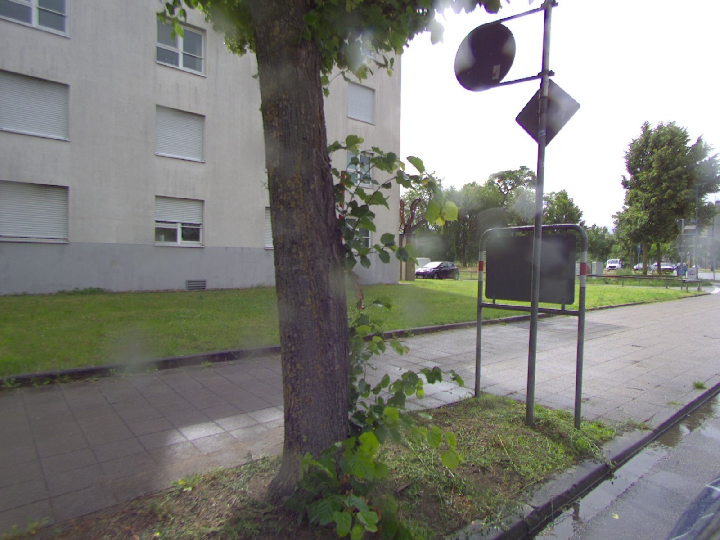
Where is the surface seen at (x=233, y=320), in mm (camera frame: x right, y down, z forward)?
(-2317, 886, 8190)

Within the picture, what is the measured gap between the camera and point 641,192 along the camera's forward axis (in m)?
33.4

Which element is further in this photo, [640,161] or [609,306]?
[640,161]

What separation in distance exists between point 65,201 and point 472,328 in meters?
11.3

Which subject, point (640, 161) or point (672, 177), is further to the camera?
point (640, 161)

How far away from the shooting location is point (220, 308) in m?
9.76

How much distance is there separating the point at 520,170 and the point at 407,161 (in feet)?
206

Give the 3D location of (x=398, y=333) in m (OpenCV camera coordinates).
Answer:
(0.68, 1.06, 7.80)

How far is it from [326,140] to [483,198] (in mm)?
51520

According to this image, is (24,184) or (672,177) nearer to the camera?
(24,184)

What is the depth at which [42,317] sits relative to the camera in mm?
7750

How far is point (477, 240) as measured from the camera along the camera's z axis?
189ft

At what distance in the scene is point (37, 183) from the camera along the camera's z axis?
11.9 m

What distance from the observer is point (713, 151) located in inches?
1258

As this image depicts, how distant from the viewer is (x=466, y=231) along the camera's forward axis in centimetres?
5241

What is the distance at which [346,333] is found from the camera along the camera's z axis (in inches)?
290

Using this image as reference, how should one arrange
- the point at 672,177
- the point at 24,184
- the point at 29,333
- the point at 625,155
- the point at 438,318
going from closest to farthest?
the point at 29,333 < the point at 438,318 < the point at 24,184 < the point at 672,177 < the point at 625,155

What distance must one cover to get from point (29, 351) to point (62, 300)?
5548 mm

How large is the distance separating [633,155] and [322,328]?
35787mm

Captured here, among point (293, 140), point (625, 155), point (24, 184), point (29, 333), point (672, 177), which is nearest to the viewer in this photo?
point (293, 140)

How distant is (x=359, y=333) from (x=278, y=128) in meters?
5.26

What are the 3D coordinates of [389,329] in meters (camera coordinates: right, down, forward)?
(0.51, 0.98, 7.69)

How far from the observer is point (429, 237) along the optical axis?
199 feet
